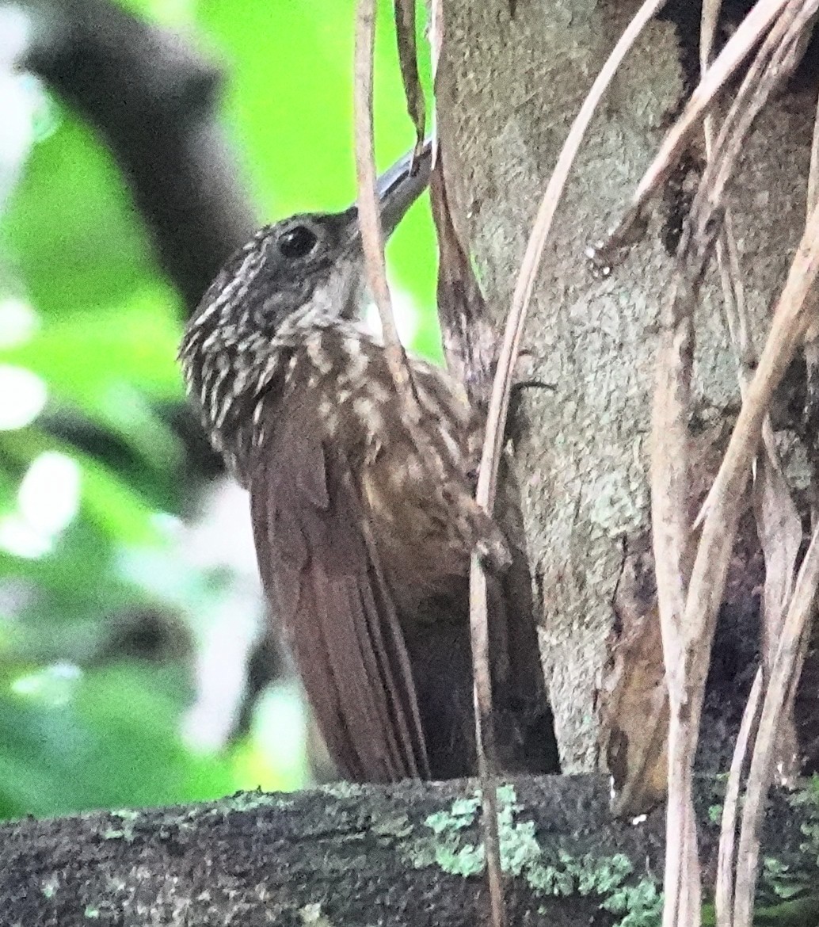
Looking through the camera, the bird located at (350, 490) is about 0.426 meters away.
